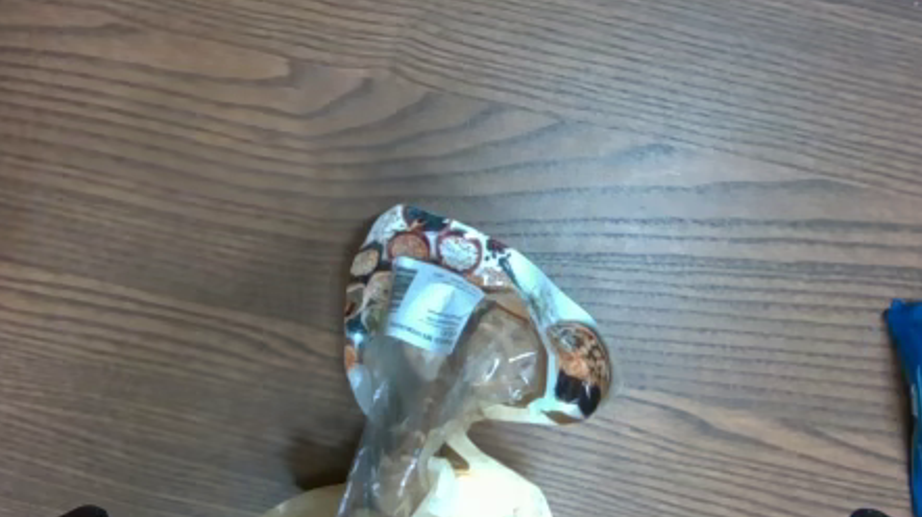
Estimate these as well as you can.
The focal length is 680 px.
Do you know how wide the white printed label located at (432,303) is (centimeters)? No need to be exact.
around 3 centimeters
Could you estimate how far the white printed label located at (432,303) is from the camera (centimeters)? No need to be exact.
around 29 centimeters
